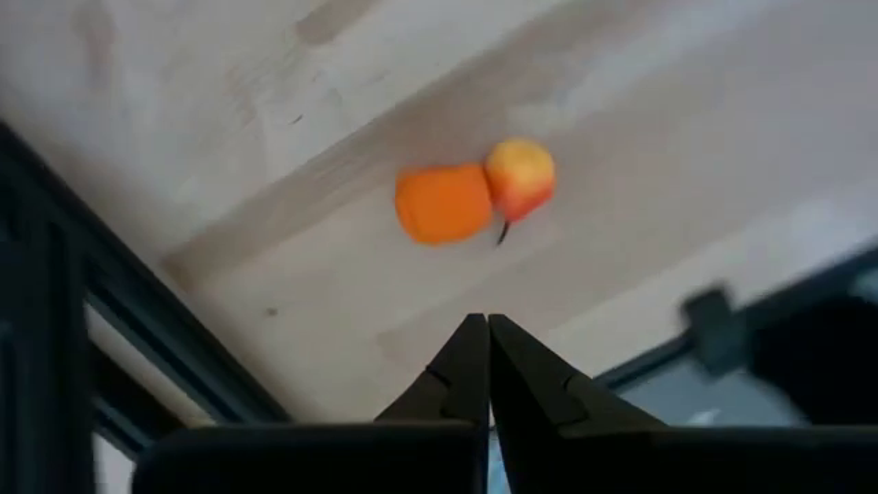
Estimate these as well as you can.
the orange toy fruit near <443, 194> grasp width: 42 mm
